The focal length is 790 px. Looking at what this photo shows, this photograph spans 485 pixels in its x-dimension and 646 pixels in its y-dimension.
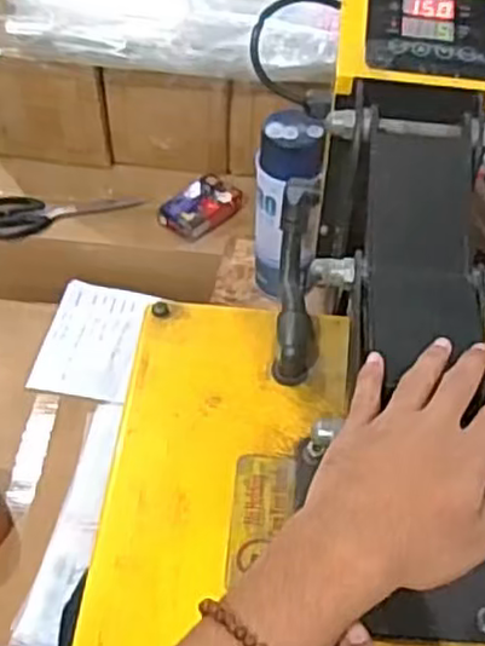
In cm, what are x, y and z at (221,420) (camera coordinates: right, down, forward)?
(-1.4, 7.0, 55.5)

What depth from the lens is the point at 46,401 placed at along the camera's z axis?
34.88 inches

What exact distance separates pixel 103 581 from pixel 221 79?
26.01 inches

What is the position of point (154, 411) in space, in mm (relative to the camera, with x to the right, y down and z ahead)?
(-61, 64, 557)

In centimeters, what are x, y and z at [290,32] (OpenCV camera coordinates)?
(5.4, -30.6, 87.8)

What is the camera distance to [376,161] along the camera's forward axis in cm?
56.1

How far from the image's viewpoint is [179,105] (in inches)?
39.18

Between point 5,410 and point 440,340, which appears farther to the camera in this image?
point 5,410

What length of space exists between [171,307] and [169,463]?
0.459 ft

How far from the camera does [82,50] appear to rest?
2.982 ft

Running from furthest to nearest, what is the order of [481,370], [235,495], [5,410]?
[5,410] > [235,495] > [481,370]

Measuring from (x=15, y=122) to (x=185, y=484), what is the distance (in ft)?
2.095

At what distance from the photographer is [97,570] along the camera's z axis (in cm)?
47.8

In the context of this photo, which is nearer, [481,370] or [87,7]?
[481,370]

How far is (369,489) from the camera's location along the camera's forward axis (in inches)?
13.95

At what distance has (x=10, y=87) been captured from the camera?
3.187ft

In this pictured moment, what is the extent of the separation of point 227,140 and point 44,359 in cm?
35.3

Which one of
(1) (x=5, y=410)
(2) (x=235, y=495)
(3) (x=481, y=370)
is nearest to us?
(3) (x=481, y=370)

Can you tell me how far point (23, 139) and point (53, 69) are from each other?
4.09 inches

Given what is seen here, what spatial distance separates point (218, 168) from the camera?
3.425ft

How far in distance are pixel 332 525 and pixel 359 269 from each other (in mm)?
231

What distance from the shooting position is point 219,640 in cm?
30.8
